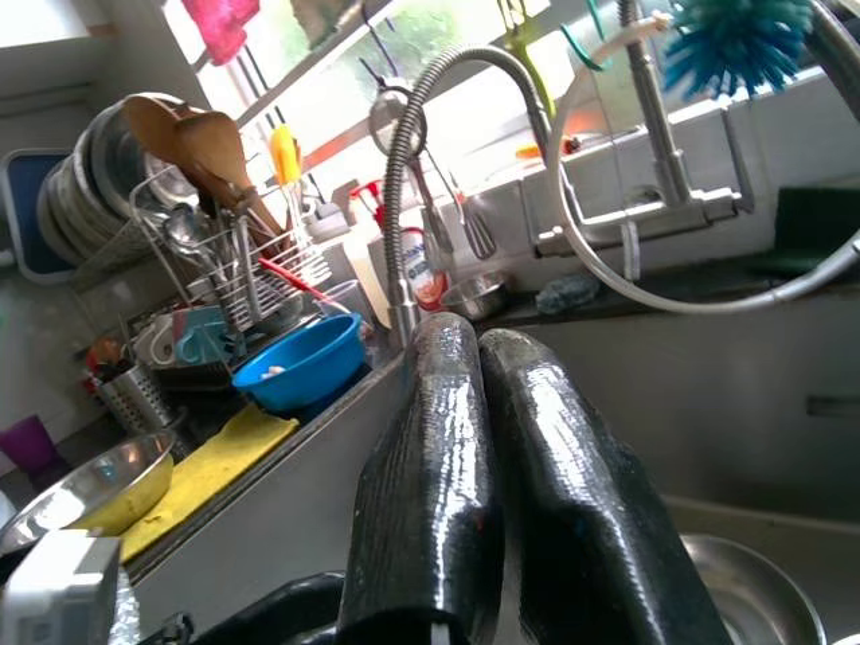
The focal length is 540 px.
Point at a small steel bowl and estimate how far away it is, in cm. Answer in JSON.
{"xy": [479, 296], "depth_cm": 59.1}
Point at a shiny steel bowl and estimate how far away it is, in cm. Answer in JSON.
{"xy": [70, 500], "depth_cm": 56.6}
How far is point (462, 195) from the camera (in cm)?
60.3
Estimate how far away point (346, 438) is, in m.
0.564
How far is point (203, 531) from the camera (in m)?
0.461
